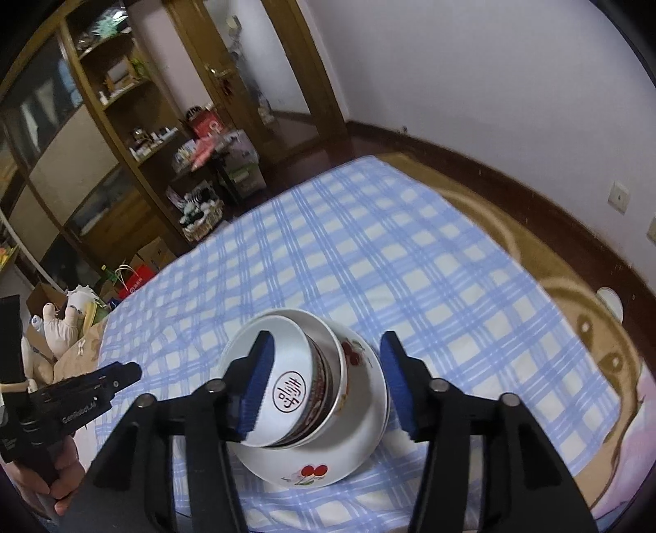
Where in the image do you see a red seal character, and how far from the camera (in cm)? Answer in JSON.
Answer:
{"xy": [283, 381], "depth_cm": 22.5}

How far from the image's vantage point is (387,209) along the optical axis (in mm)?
408

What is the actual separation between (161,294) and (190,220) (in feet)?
3.204

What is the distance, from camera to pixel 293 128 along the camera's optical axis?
2.010m

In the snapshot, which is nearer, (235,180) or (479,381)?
(479,381)

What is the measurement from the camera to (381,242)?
362 mm

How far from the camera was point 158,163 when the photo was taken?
1228mm

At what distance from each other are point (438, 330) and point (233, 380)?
23.1 centimetres

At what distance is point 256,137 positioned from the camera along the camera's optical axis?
1.750m

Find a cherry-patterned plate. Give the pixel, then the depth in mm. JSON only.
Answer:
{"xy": [328, 463], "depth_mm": 190}

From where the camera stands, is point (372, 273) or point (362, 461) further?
point (372, 273)

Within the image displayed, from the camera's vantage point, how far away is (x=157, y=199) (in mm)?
1191

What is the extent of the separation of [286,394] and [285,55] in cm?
215.6

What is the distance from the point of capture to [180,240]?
1.415m

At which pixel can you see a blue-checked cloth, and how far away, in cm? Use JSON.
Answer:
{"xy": [369, 254], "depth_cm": 35.4}

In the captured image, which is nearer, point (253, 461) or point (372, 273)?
point (253, 461)

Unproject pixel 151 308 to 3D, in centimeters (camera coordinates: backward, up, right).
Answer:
(-47.3, -8.5, -40.0)

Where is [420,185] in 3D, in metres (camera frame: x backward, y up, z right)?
(-0.431, 0.160, 0.174)

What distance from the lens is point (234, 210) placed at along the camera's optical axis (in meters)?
1.502

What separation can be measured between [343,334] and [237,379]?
0.178 m
